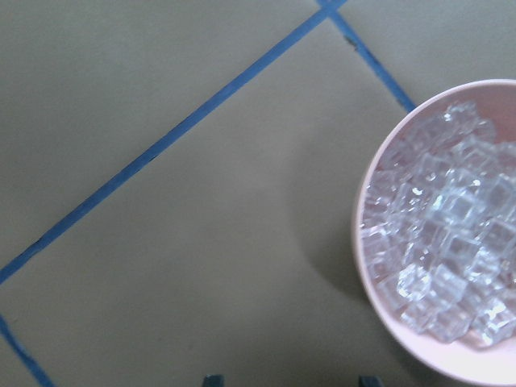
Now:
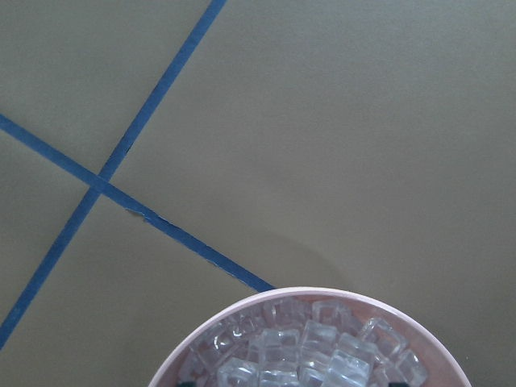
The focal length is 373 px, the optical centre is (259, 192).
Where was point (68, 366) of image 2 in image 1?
[258, 146]
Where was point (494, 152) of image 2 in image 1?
out of view
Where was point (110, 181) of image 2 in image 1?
[337, 10]
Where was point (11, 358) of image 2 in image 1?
[213, 124]
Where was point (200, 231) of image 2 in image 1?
[398, 74]
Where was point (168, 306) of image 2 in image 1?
[354, 125]
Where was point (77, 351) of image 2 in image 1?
[269, 137]
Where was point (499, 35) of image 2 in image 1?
out of view
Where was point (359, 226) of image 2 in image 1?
out of view
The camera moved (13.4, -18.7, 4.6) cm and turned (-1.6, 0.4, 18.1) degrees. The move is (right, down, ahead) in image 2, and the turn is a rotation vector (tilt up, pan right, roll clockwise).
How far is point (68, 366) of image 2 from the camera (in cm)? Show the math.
Match in image 1: (258, 146)
Lens distortion: small
With the camera's turn undone = (258, 146) rotated by (1.6, -0.4, -18.1) degrees = (239, 139)
Shift in y = 139 - 366 = -227 px
Pixels from centre = 139 - 192 = -53 px
Depth = (focal length * move down - pixels from centre * move ahead) / shift = (373 * (-18.7) - (-53) * 4.6) / (-227) = (-6975.1 - (-243.8)) / (-227) = -6731.3 / (-227) = 29.7 cm
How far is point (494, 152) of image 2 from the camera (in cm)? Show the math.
Match in image 1: out of view, so can't triangulate
Estimated depth ≈ 31.2 cm
